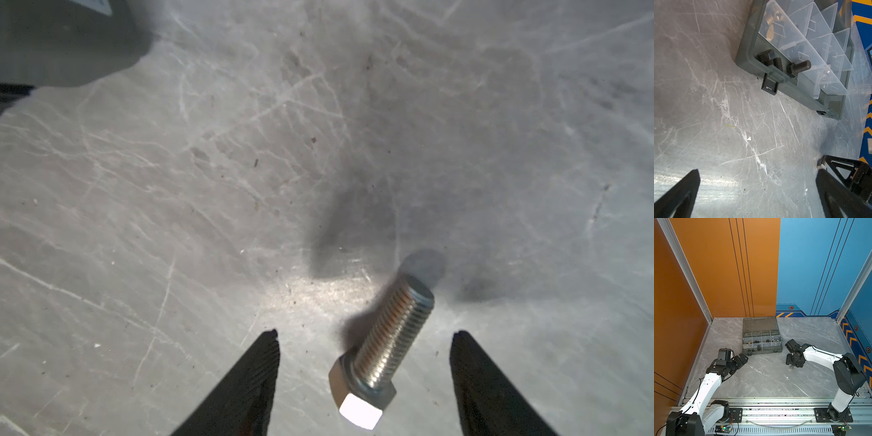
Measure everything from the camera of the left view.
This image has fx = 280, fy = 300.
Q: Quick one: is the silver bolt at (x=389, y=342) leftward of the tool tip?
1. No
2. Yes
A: 1
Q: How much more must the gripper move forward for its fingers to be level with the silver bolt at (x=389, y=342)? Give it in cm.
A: 0.6 cm
